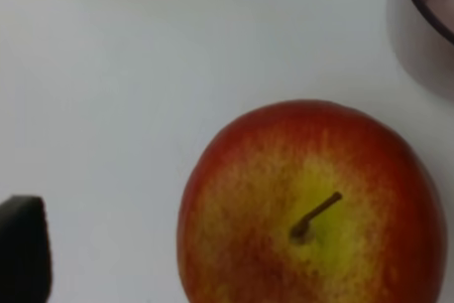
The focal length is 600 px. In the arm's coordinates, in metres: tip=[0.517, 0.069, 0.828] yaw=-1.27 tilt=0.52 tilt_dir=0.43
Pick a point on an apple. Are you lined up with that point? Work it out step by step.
Apple: at (311, 207)
Spot straight below the gripper: (298, 204)
Offset right in the picture ≈ 0.004 m
Offset up in the picture ≈ -0.001 m
Picture right, in the arm's axes = (cos(yaw), sin(yaw)) = (cos(-1.27), sin(-1.27)) = (0.296, -0.955)
Picture up, in the arm's axes = (-sin(yaw), cos(yaw)) = (0.955, 0.296)
Move = offset right · picture right + offset up · picture up = 0.004 · (0.296, -0.955) + (-0.001) · (0.955, 0.296) = (0.000, -0.004) m
Target = tip + move = (0.517, 0.069) + (0.000, -0.004) = (0.517, 0.065) m
Length of the move = √(0.000² + (-0.004)²) = 0.004 m
Lined up (within 0.02 m)? 0.004 < 0.02, so yes
